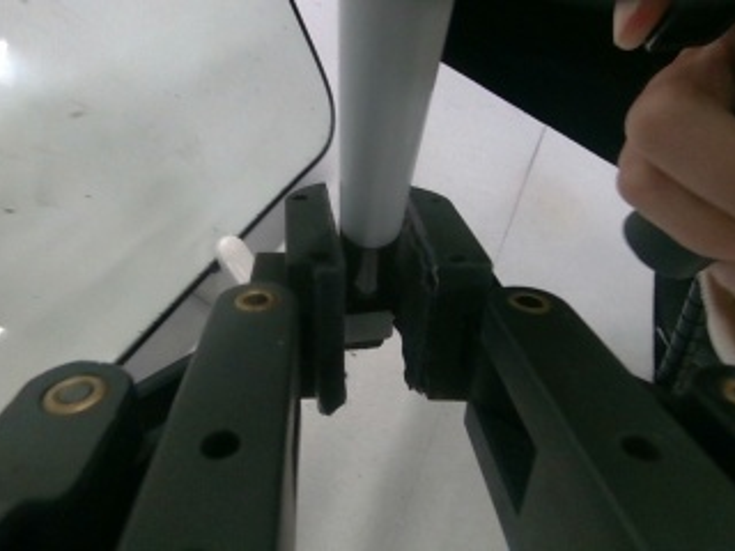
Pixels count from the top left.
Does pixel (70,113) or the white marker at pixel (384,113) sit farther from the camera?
Pixel (70,113) is more distant.
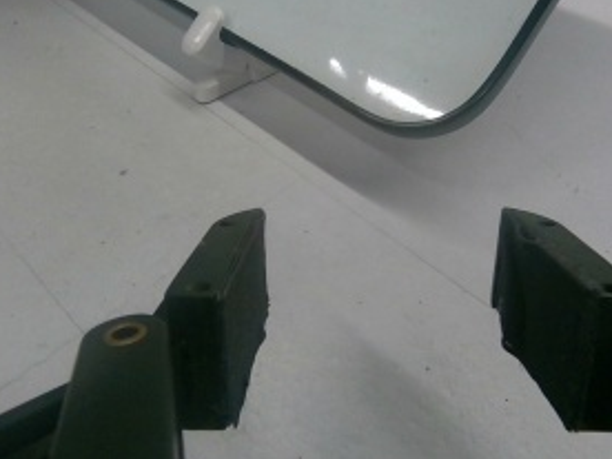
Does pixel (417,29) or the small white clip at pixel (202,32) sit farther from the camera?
The small white clip at pixel (202,32) is more distant.
